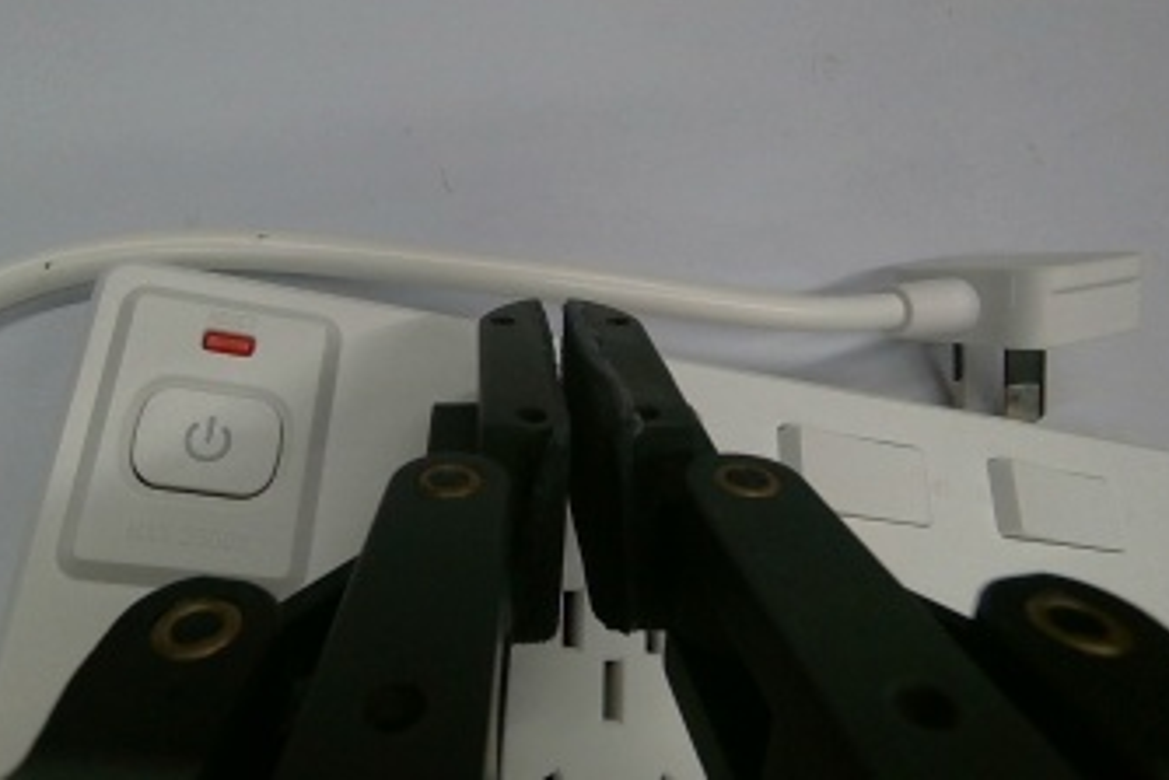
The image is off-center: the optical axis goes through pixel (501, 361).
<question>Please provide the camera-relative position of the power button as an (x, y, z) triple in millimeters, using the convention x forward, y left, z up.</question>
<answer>(98, 38, -10)</answer>
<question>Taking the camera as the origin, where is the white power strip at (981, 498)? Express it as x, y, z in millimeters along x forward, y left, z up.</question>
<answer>(131, -84, -24)</answer>
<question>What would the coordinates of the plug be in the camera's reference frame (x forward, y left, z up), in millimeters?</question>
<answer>(141, -104, 12)</answer>
